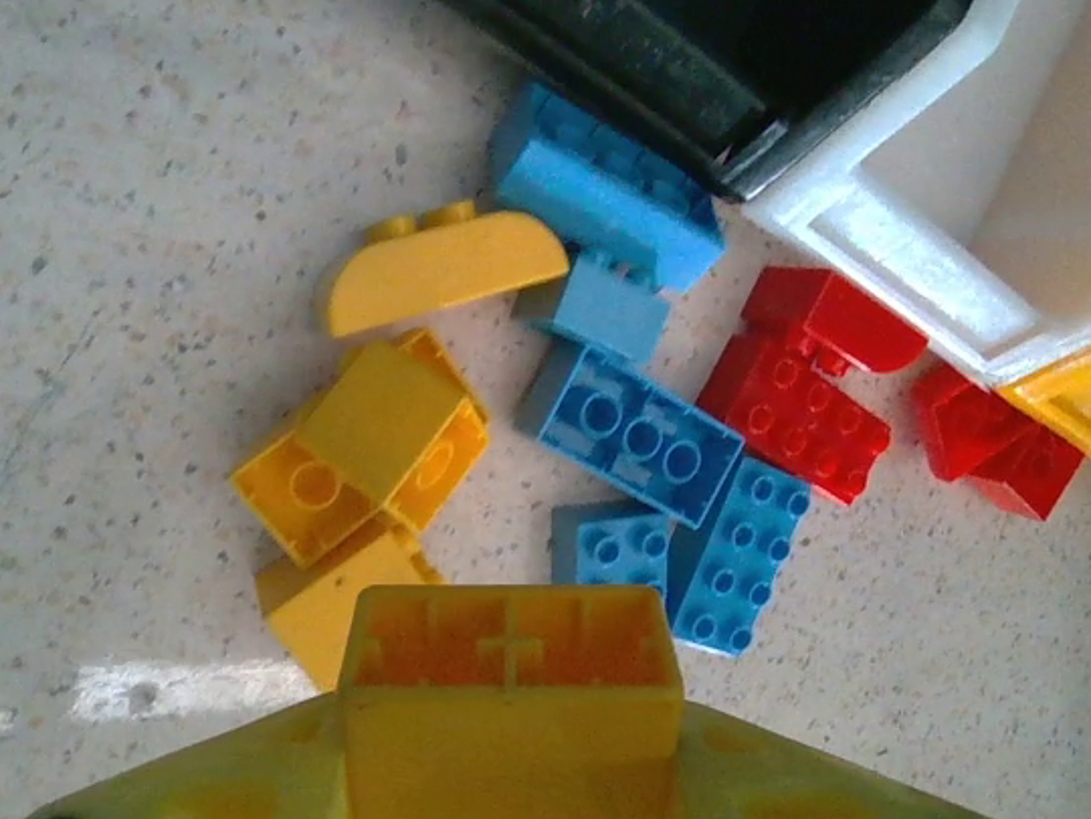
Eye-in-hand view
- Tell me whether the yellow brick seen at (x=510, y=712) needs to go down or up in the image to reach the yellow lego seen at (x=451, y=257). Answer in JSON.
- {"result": "up"}
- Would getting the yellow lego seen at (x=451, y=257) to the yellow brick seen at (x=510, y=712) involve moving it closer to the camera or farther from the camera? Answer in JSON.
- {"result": "closer"}
